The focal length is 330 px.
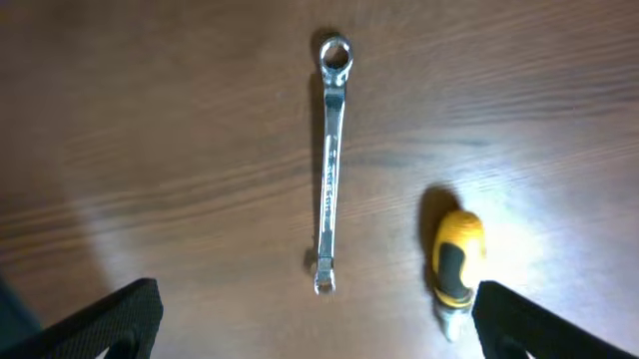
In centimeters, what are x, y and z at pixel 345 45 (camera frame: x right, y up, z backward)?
(1.6, 7.3, -17.7)

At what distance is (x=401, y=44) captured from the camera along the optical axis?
0.588ft

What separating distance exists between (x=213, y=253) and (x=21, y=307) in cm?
16.3

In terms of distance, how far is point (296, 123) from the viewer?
0.197 m

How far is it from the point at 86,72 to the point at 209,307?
18.3cm

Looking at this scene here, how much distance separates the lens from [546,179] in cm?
21.0

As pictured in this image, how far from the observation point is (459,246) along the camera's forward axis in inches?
7.84

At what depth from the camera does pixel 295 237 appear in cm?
22.8

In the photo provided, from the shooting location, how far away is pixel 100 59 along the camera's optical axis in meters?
0.183

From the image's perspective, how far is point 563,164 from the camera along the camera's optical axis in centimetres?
20.6

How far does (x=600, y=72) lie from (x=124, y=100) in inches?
10.96

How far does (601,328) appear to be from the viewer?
0.261 m

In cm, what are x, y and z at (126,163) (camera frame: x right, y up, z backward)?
(-12.2, 1.0, -20.6)

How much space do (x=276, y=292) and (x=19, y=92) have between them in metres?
0.208

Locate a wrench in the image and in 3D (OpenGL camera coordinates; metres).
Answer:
(328, 165), at (0.008, 0.008, -0.204)

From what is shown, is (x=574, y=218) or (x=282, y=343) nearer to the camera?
(x=574, y=218)

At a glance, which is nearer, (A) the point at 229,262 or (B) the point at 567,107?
(B) the point at 567,107

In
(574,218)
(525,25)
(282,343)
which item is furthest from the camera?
(282,343)
